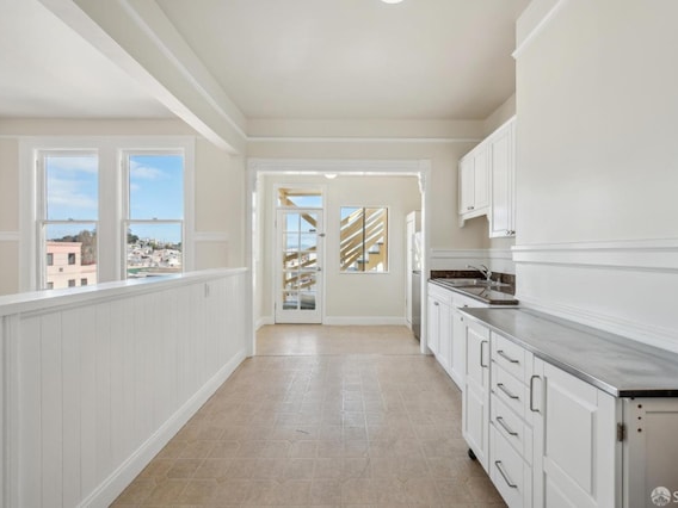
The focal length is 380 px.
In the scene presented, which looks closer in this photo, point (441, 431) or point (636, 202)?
point (636, 202)

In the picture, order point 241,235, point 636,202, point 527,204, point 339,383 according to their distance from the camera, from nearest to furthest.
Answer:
point 636,202
point 527,204
point 339,383
point 241,235

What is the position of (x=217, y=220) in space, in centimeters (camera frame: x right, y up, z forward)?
(-146, 41, 466)

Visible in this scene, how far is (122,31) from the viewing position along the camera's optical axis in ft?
6.99

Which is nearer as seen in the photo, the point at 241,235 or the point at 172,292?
the point at 172,292

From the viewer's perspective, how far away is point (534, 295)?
242 cm

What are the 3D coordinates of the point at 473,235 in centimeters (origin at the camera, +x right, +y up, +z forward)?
(166, 23, 466)

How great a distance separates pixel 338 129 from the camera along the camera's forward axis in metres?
4.65

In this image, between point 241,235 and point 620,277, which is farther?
point 241,235

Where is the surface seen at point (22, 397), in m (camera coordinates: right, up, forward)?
(-1.15, -0.52, 1.42)

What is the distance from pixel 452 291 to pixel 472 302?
51cm

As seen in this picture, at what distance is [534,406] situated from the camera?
146 cm

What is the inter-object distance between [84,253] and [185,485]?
3.77 meters

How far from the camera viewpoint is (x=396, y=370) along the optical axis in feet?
13.4

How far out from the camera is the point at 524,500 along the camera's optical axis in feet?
5.05

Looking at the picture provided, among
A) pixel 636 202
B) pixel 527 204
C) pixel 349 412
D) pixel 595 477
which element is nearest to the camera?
pixel 595 477

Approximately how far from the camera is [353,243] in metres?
6.62

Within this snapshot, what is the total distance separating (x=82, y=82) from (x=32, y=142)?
1.69 m

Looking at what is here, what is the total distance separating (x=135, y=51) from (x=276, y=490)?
261 centimetres

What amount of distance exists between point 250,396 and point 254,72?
2.91m

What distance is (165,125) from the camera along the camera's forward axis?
4.67 meters

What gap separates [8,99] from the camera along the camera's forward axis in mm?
4161

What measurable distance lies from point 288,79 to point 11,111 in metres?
3.43
